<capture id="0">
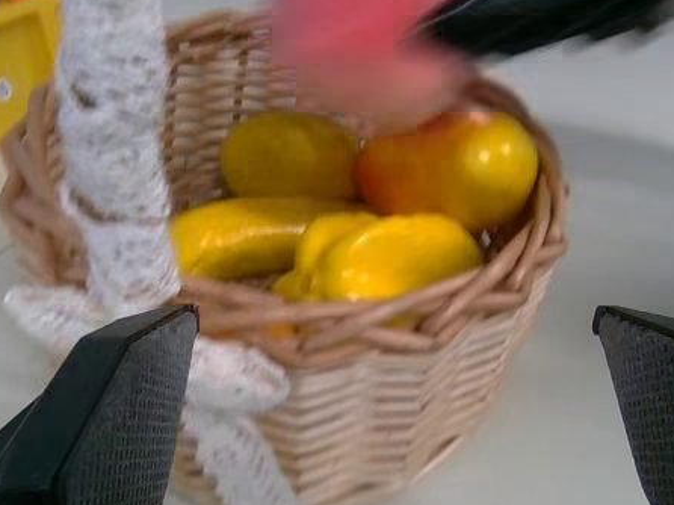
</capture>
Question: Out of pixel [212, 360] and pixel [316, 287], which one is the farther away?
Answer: pixel [316, 287]

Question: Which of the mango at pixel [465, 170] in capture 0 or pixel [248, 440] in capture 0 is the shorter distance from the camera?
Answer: pixel [248, 440] in capture 0

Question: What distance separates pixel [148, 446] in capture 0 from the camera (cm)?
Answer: roughly 7.9 centimetres

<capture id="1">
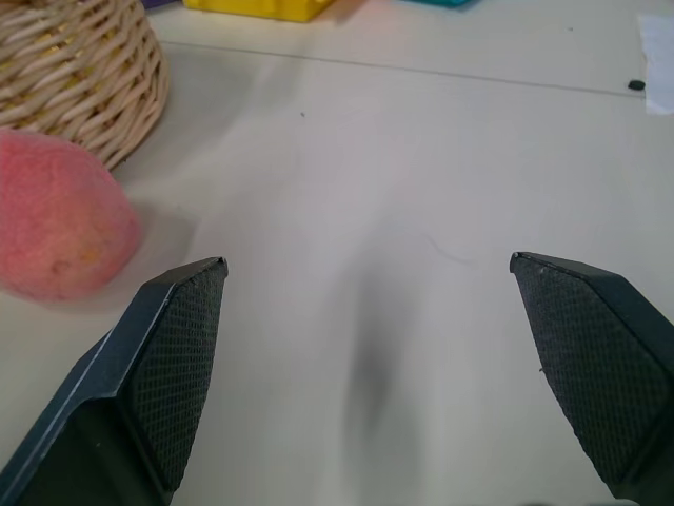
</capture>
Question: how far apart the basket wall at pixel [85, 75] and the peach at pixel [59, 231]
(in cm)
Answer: roughly 9.9 centimetres

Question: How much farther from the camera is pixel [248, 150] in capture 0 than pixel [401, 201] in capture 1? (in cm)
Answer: 7.2 centimetres

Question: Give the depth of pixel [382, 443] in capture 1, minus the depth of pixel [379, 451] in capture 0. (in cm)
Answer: -5.8 centimetres

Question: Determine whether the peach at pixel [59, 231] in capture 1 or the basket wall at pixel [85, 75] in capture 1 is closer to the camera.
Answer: the peach

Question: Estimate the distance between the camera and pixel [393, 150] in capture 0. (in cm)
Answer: roughly 24.1 centimetres

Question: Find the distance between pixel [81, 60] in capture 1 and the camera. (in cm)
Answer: roughly 20.2 centimetres

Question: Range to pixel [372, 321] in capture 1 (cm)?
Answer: roughly 16.9 centimetres

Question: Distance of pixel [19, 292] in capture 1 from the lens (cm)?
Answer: roughly 16.4 centimetres

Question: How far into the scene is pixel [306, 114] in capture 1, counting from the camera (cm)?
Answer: roughly 26.8 centimetres

